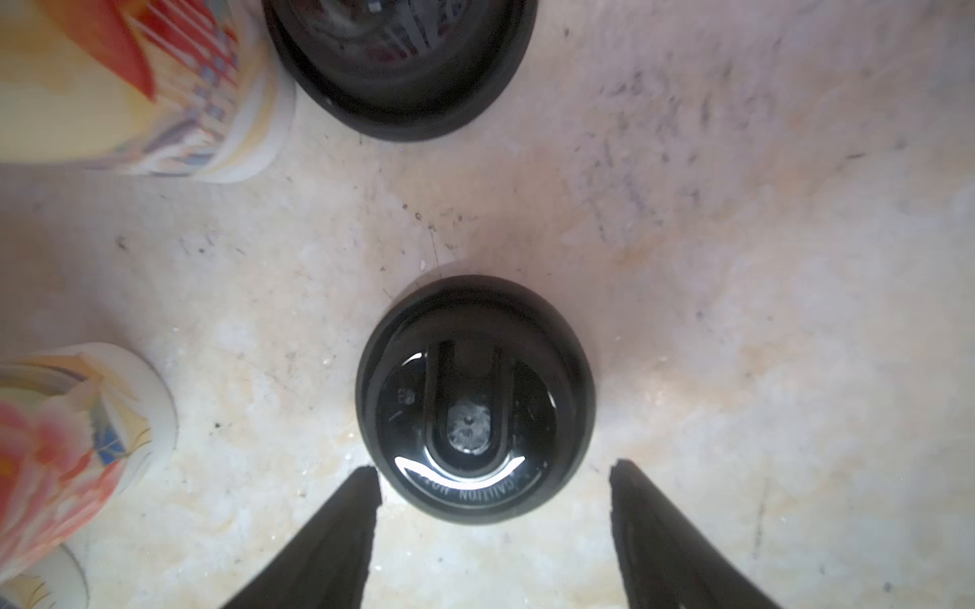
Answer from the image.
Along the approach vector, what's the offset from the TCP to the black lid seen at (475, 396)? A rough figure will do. The black lid seen at (475, 396): 0.02 m.
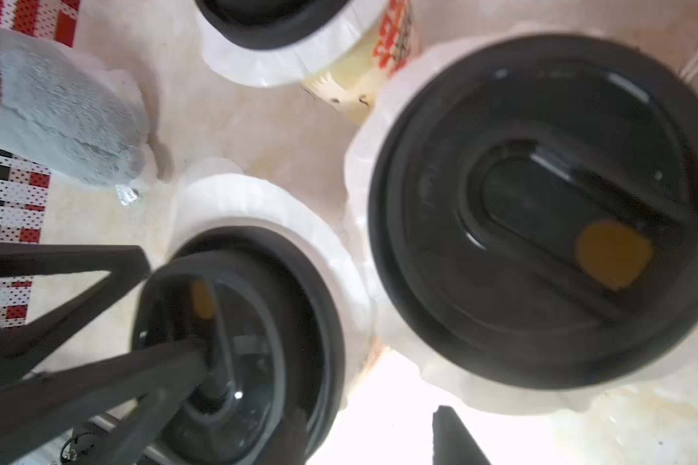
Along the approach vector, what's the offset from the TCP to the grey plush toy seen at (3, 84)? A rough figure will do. The grey plush toy seen at (3, 84): 0.26 m.
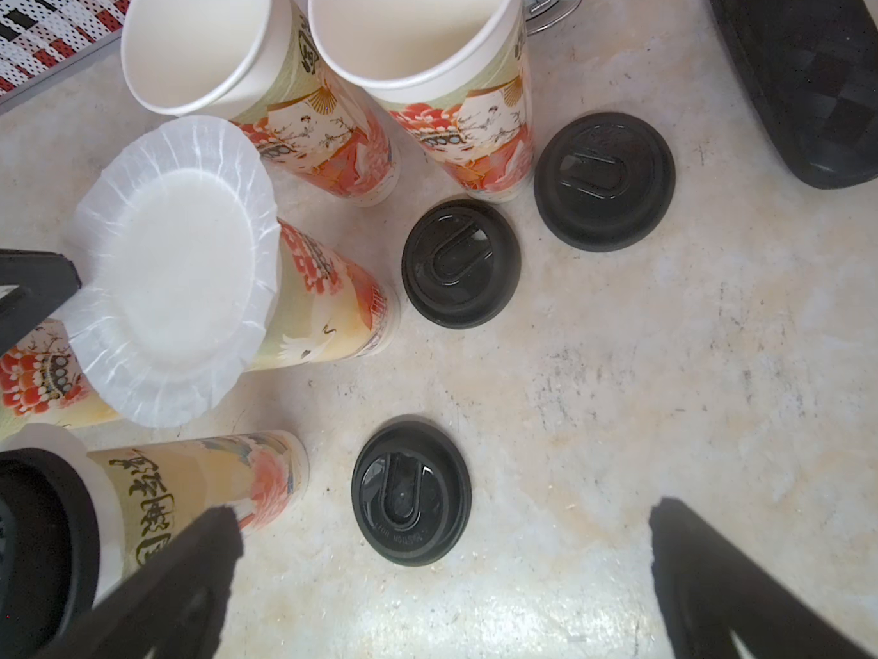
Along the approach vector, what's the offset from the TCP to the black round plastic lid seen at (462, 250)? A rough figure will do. The black round plastic lid seen at (462, 250): 0.23 m.
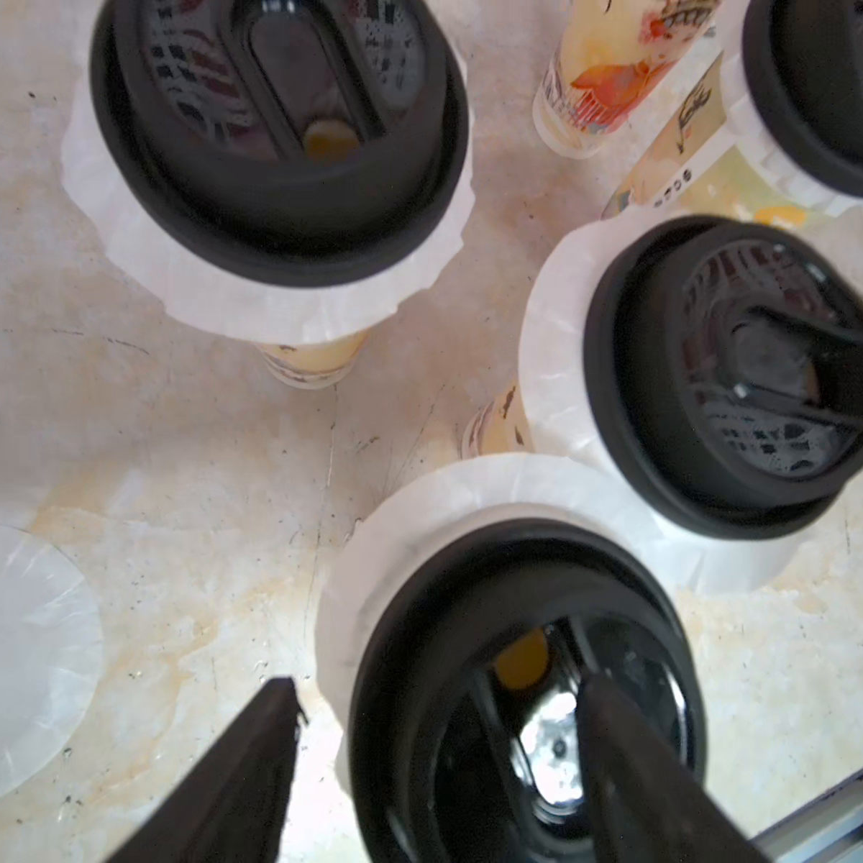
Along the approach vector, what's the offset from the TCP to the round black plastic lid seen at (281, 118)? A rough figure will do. The round black plastic lid seen at (281, 118): 0.06 m.
